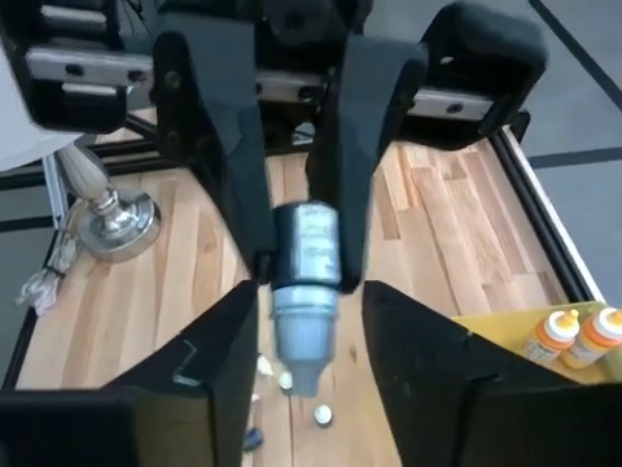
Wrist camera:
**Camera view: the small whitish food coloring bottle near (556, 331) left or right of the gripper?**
right

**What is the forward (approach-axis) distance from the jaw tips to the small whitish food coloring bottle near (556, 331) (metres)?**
~0.257 metres

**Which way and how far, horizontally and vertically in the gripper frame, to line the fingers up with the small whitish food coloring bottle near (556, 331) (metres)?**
right by 0.266 metres, down by 0.184 metres

